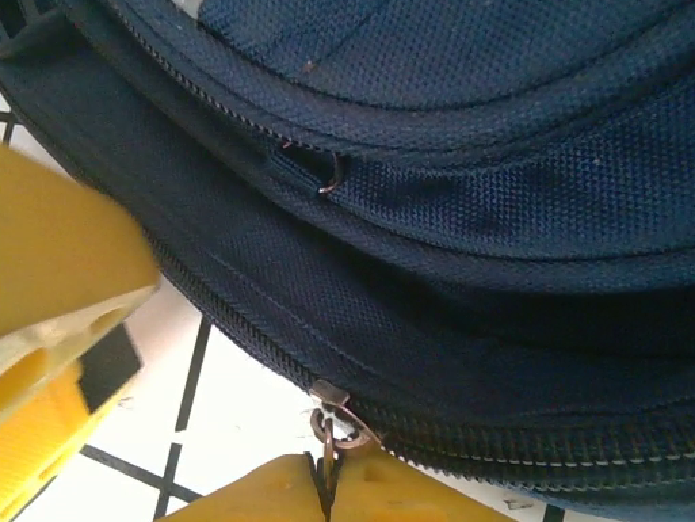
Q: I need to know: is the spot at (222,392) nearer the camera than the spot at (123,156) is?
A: No.
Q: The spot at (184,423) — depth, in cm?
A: 15.1 cm.
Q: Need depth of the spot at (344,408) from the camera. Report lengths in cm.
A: 9.2 cm.
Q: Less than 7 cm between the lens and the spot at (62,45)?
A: No.
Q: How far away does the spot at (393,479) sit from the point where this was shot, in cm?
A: 7.7 cm.
